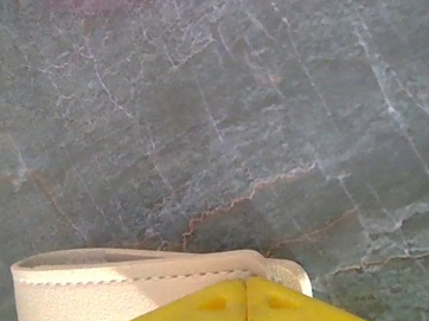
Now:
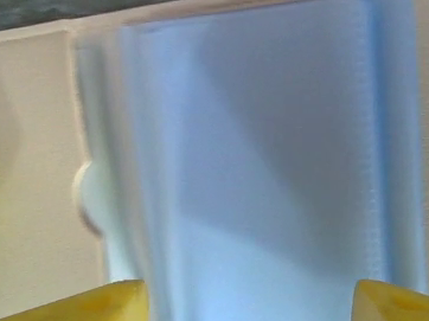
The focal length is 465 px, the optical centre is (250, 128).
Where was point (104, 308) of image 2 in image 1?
on the gripper
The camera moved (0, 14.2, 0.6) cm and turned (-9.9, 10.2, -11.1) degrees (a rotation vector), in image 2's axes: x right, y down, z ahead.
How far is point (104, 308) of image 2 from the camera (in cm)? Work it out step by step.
Same point in image 1: it moves with the camera, so can't triangulate
Estimated depth ≈ 7.8 cm
